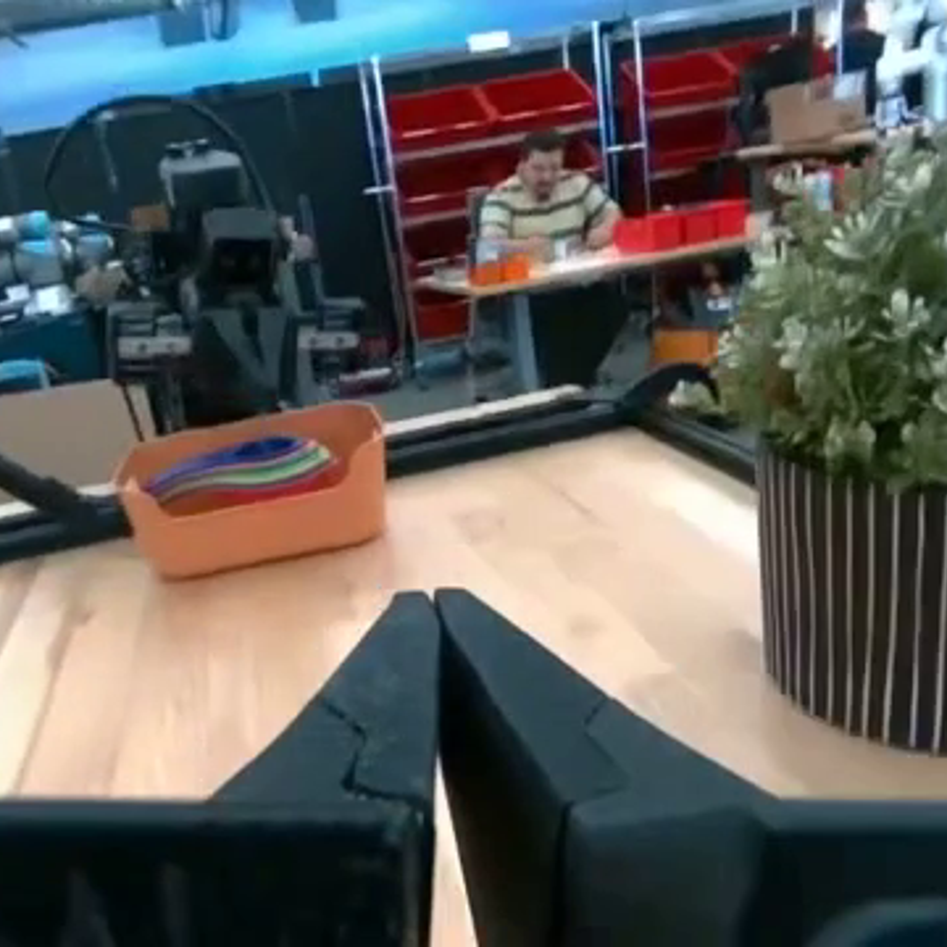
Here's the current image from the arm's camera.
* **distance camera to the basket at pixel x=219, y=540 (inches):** 24
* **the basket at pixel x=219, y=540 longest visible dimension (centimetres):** 18
